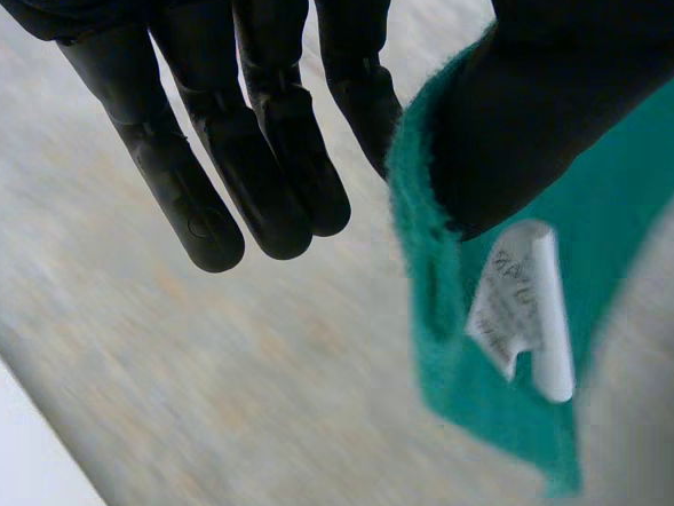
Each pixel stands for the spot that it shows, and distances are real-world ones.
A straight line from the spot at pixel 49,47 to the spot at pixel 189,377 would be 22 inches long.
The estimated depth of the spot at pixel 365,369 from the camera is 21 inches.
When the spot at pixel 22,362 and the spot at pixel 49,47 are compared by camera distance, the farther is the spot at pixel 49,47.
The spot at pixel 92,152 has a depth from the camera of 25 inches.
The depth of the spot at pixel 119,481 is 20 inches.
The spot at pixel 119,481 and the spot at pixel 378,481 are 12 inches apart.
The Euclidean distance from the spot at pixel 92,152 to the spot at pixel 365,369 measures 19 inches.
